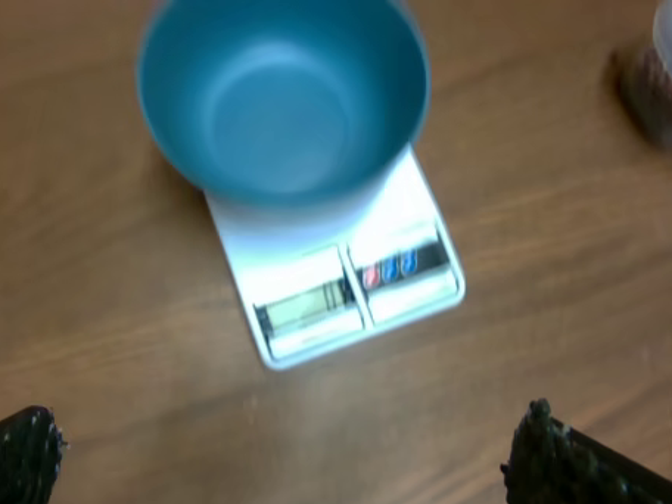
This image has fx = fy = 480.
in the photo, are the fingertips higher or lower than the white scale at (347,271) In the photo, the fingertips appear lower than the white scale at (347,271).
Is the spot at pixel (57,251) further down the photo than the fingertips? No.
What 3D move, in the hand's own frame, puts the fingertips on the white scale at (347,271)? The gripper should go 3.8 cm to the right, 7.7 cm down and 22.6 cm forward.
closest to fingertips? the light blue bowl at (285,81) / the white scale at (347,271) The white scale — that one's closer.
